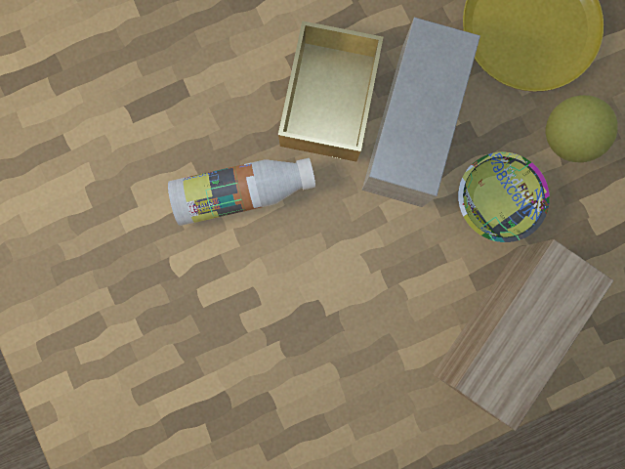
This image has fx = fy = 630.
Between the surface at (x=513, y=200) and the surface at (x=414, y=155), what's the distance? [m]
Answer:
0.14
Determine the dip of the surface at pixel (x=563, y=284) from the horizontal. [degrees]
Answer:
0
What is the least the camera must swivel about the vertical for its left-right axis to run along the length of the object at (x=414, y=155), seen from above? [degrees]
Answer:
74
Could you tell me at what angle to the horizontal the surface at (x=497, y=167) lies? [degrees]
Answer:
47
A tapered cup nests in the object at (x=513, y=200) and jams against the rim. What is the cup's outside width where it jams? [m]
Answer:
0.08
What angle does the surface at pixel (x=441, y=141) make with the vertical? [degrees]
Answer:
90
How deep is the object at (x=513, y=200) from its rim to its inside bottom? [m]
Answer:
0.02
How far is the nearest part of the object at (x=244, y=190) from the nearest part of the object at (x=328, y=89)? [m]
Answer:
0.01
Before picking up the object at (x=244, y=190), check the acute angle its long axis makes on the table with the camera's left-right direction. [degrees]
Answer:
13
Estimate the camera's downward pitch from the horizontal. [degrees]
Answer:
84
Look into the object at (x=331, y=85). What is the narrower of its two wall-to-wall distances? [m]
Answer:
0.07
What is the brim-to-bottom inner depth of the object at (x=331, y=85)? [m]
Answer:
0.05
